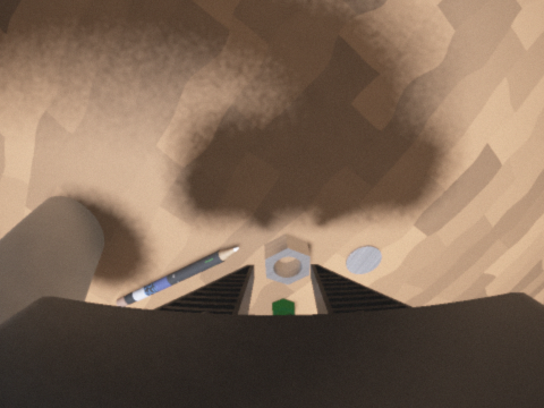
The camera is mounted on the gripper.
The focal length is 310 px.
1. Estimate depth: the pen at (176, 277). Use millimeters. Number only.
186
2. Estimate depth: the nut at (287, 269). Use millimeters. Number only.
187
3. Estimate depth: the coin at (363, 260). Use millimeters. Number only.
192
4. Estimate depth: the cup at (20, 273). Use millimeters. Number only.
102
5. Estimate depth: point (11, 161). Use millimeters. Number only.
144
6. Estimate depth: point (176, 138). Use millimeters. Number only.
146
